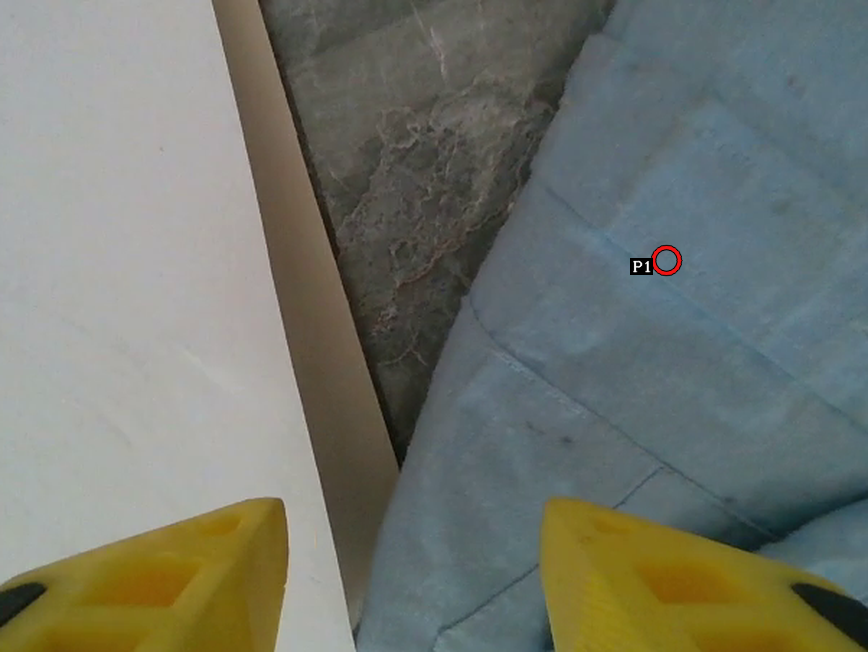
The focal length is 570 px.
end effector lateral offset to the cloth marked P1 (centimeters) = right: 4.7
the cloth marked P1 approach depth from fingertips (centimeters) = 3.0
